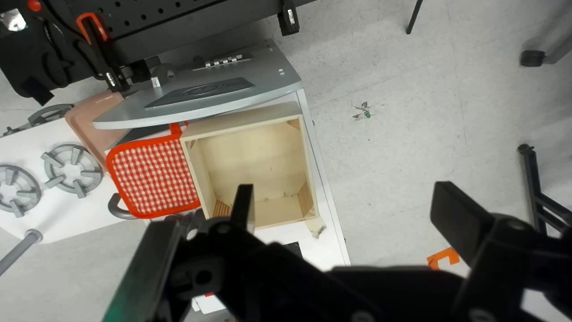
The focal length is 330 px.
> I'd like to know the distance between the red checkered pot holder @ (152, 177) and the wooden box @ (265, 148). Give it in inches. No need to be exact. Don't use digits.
six inches
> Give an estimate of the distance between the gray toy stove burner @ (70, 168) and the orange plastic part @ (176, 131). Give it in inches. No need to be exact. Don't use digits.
twenty-two inches
